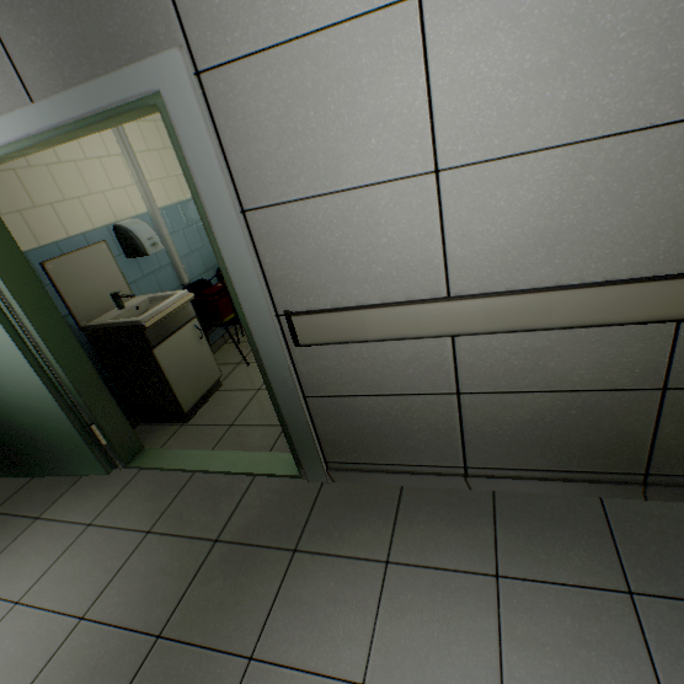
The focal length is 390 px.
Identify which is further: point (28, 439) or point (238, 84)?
point (28, 439)

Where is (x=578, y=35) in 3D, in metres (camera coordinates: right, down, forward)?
(0.68, -0.88, 1.16)

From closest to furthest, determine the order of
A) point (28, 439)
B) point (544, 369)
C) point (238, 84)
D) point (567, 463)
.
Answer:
point (238, 84), point (544, 369), point (567, 463), point (28, 439)

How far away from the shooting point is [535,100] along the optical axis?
126cm

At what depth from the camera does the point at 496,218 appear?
145 cm

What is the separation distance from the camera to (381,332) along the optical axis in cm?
177

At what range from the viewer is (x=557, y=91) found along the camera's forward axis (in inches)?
48.6

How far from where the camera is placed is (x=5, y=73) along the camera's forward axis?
1726 mm

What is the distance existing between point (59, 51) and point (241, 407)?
2.49m

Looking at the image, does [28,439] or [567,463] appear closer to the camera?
[567,463]

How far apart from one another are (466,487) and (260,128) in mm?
1976

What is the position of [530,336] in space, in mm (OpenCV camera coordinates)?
(788, -20, 1625)

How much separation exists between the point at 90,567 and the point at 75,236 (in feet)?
7.91

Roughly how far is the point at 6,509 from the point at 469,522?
10.7ft

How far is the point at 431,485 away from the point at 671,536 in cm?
108

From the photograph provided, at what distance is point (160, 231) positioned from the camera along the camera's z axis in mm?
3960

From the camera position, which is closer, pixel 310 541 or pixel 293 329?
pixel 293 329

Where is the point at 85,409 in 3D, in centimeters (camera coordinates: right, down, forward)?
(-179, 47, 276)

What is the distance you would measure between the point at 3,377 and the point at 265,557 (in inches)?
83.2

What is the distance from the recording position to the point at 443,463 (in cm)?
210

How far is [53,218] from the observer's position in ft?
9.97

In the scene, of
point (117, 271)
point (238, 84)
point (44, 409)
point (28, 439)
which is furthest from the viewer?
point (117, 271)

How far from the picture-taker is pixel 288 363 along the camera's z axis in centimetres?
202
